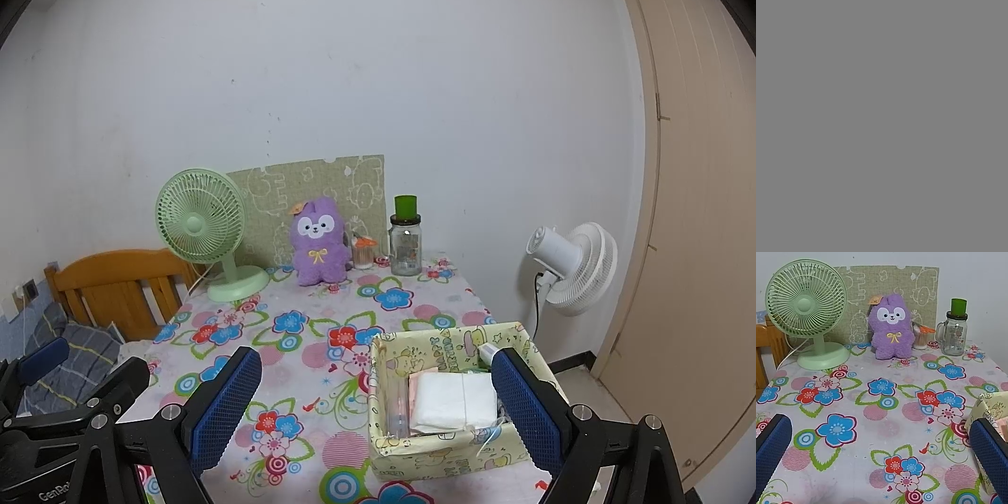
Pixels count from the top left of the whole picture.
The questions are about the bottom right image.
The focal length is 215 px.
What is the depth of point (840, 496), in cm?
27.9
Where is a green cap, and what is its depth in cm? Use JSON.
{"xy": [959, 306], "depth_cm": 64.4}
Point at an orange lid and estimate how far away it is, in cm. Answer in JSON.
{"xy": [927, 330], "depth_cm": 71.0}
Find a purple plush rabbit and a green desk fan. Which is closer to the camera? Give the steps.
Purple plush rabbit: pixel (890, 328), depth ≈ 67.2 cm
Green desk fan: pixel (807, 314), depth ≈ 51.4 cm
Compare the depths: 51.4 < 67.2
Answer: green desk fan
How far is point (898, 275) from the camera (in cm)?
71.8
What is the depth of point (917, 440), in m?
0.387
